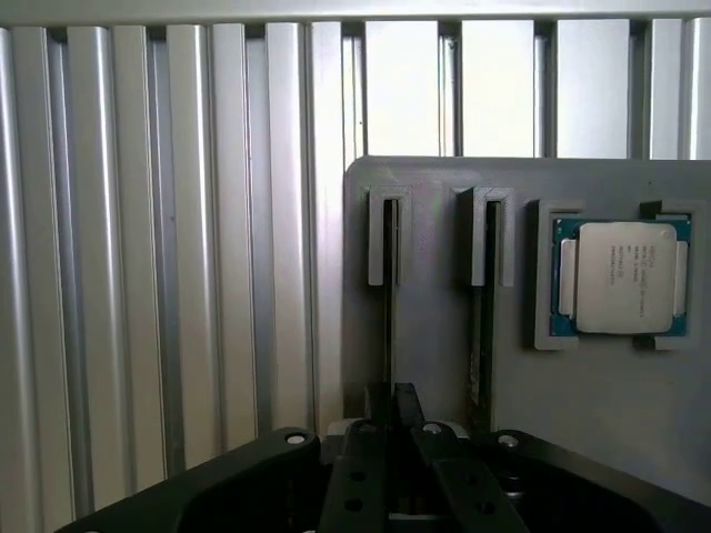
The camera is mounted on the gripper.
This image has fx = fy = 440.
Prompt: For this image, is the grey holder near (x=433, y=222) less than 14 inches away from the camera?
A: No
B: Yes
Response: B

Prompt: camera to the table near (x=168, y=222) distance pls
A: 7.3 inches
B: 15.6 inches
Response: A

Prompt: How far is the spot at pixel (x=61, y=443) from where the picture was taken?
A: 1.6 inches
B: 3.4 inches
C: 7.3 inches
Response: C

Prompt: What's the camera depth reading for the ram near (x=388, y=278)?
A: 6.5 inches
B: 3.2 inches
Response: A

Prompt: how far the spot at pixel (x=122, y=139) from the spot at pixel (x=466, y=143)
A: 5.6 inches
B: 3.4 inches
Response: A

Prompt: Is it more than 3.2 inches from the camera to the processor chip near (x=621, y=278)?
A: No
B: Yes
Response: B

Prompt: what's the real distance the ram near (x=388, y=278) to the table near (x=168, y=222)
A: 8.2 inches
B: 3.8 inches
Response: B

Prompt: Between the grey holder near (x=433, y=222) and the spot at pixel (x=61, y=443), what's the distance?
A: 7.2 inches
B: 2.0 inches
C: 13.6 inches
D: 3.8 inches
Response: A

